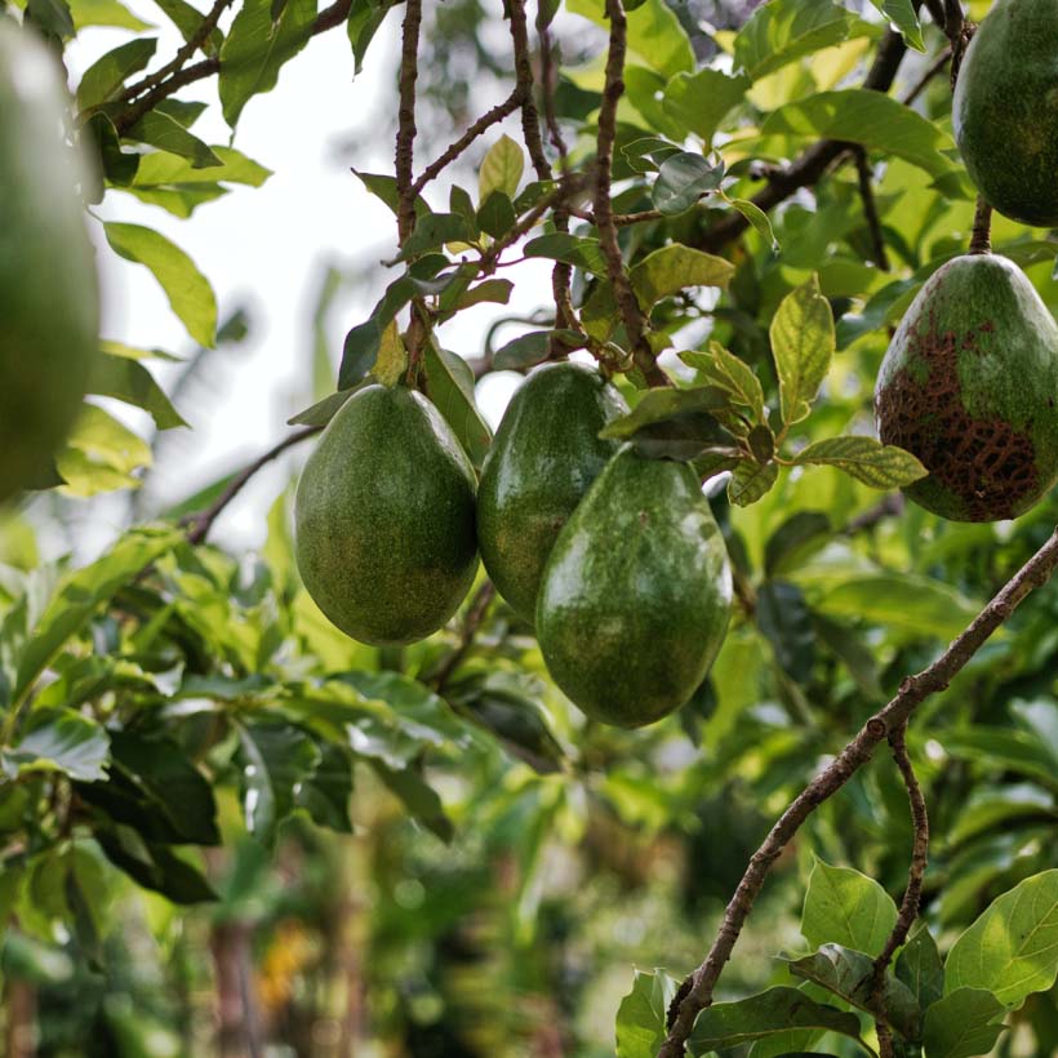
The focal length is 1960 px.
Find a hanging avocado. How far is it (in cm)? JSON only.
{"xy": [635, 594], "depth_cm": 87.5}
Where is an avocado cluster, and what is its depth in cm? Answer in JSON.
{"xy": [528, 533], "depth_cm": 93.3}
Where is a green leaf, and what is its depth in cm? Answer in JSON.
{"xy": [867, 127], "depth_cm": 121.4}
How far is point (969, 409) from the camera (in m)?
0.956
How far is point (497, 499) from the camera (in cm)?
94.7
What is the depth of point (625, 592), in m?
0.874
